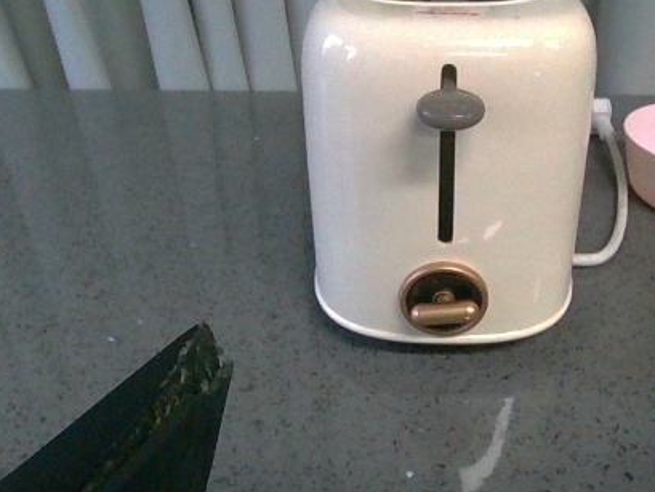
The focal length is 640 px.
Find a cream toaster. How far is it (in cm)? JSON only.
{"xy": [447, 101], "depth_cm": 22.6}
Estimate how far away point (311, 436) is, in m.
0.275
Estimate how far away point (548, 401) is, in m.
0.293
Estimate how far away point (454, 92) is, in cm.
23.2
